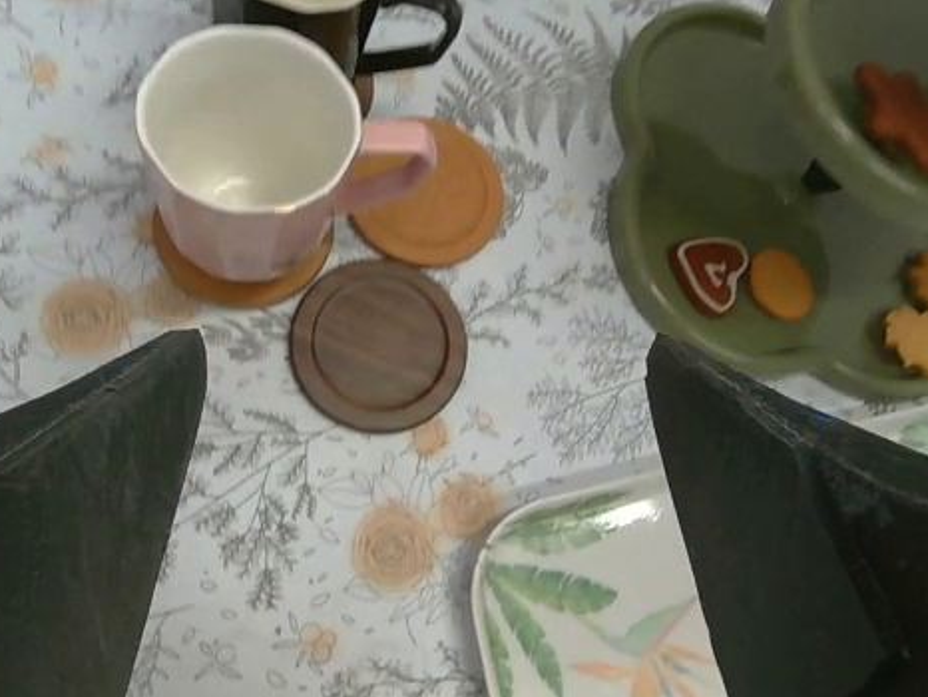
Was the camera aimed too far left to have the pink mug located at (253, 134) centred? no
If I add a logo on one half, which half keeps it off the pink mug located at (253, 134), right or left? right
